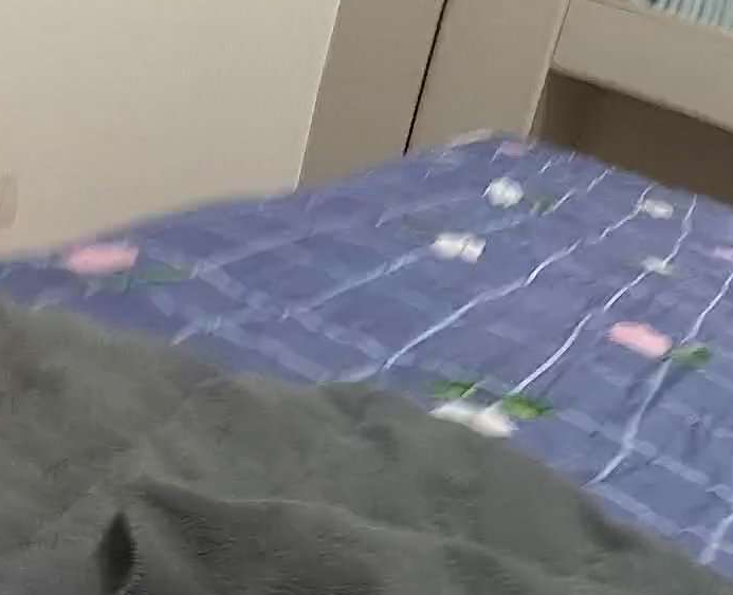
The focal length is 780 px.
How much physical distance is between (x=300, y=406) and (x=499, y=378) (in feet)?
0.498

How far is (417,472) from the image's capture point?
0.257m

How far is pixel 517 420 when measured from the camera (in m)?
0.368

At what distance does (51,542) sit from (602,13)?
5.438 feet

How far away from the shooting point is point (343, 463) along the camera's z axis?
0.263 meters

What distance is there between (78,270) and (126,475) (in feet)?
0.708

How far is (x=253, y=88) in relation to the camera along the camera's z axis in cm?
170.7

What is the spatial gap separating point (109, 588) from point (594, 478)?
0.223 metres

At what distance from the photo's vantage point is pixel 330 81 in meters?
1.919

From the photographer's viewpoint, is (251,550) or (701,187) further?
(701,187)

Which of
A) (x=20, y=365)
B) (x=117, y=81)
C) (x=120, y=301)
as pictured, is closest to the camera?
(x=20, y=365)

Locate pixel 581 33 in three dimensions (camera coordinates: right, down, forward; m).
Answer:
(0.447, -0.593, 1.629)

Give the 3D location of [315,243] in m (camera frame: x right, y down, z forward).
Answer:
(-0.035, -0.037, 0.539)

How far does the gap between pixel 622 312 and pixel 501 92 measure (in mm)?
1270

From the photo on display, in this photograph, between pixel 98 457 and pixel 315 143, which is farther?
pixel 315 143

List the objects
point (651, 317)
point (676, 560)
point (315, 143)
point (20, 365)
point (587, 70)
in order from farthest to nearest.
point (315, 143), point (587, 70), point (651, 317), point (20, 365), point (676, 560)

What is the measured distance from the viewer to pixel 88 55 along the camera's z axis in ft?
4.154

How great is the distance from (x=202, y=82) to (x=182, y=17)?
0.161 meters

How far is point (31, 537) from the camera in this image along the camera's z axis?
208mm

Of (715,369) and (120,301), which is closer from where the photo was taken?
(120,301)

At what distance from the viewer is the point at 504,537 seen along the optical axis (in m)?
0.233

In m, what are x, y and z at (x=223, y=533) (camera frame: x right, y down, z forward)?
(-0.032, 0.051, 0.168)

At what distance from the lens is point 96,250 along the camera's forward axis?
451mm
